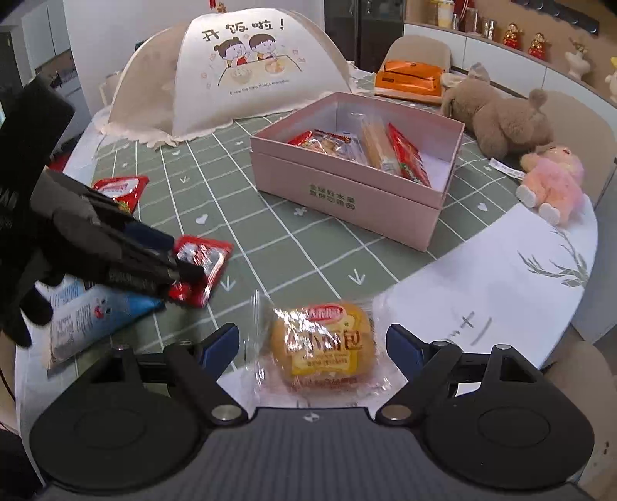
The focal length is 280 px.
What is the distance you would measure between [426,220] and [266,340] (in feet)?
0.53

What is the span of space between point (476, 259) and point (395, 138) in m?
0.18

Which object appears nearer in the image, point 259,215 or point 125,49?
point 259,215

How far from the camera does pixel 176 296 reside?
0.731 feet

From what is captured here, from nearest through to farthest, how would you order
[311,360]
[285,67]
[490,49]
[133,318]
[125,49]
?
[311,360], [133,318], [285,67], [490,49], [125,49]

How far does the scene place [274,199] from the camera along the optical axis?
313 millimetres

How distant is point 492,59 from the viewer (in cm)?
83.7

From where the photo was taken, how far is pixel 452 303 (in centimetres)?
21.8

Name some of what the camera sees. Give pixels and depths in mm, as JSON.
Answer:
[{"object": "worktop", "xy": [482, 278], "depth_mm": 233}, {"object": "wrapped bun", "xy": [322, 347], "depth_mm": 167}, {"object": "pink box", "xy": [347, 193], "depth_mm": 258}]

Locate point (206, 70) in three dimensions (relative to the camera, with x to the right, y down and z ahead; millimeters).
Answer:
(-197, -355, 426)

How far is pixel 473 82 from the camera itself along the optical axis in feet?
1.30

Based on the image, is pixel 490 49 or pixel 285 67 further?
pixel 490 49

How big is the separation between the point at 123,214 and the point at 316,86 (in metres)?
0.47

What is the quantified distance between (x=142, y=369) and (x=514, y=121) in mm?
497

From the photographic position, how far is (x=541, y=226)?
27.6 cm

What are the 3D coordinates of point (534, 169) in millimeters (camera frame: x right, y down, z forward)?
(314, -128, 301)

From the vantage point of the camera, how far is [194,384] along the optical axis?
0.212 ft

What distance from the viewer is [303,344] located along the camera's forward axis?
168 mm
